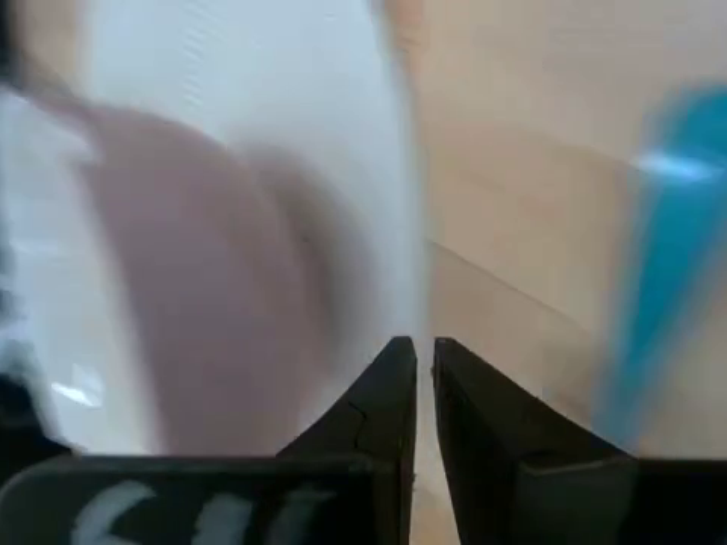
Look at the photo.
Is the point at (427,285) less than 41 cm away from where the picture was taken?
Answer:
yes
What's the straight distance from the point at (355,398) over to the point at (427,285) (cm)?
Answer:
About 10.1 cm.
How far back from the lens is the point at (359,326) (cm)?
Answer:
Depth: 20.3 cm.
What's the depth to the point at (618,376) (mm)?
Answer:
Looks like 127 mm.
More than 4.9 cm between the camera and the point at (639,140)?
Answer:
yes
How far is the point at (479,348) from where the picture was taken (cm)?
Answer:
The camera is 16.0 cm from the point at (479,348).
